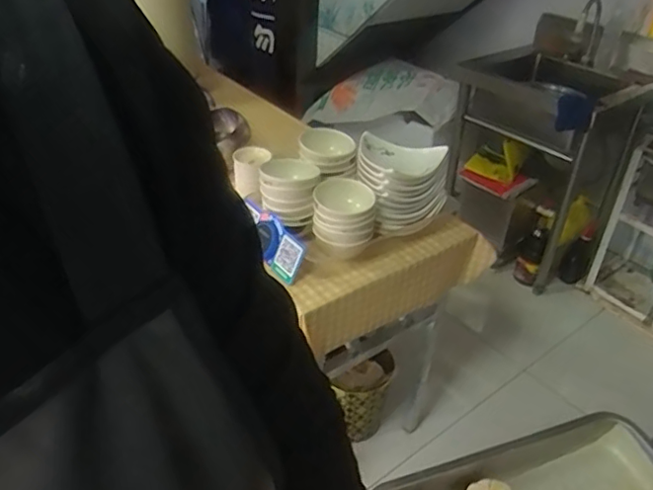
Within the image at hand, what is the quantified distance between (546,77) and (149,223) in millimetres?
2658

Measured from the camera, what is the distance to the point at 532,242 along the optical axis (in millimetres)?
2292

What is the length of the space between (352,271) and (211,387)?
97.0cm

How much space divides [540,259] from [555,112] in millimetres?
614

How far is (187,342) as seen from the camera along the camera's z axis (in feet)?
0.73

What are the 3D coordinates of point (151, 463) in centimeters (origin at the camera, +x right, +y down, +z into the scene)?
(-6.3, 7.9, 21.7)

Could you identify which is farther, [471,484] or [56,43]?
[471,484]

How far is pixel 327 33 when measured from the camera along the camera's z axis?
2495 mm

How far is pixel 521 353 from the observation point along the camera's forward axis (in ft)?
7.39

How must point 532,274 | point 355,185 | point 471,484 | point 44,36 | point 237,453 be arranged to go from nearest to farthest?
point 44,36 → point 237,453 → point 471,484 → point 355,185 → point 532,274

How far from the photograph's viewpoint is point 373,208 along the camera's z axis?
3.977ft

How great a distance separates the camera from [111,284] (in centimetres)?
20.3

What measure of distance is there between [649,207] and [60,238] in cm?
226.1

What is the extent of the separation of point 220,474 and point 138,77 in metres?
0.15

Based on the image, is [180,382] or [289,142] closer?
[180,382]

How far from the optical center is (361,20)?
2.32 m

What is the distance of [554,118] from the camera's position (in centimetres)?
191.3

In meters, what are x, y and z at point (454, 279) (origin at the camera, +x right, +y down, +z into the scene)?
(0.309, 0.082, 1.389)

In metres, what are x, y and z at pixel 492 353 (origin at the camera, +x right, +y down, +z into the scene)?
(0.633, 0.413, 2.198)

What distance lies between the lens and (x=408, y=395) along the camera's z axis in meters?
1.66

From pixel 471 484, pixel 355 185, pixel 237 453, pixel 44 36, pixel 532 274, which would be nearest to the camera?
pixel 44 36

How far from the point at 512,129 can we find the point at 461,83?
0.26 metres
